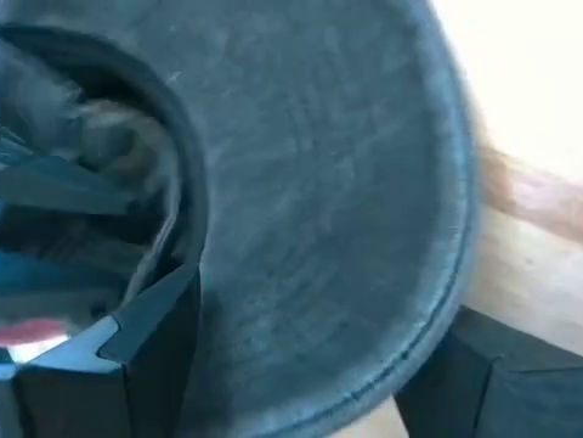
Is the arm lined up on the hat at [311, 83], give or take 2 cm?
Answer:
No.
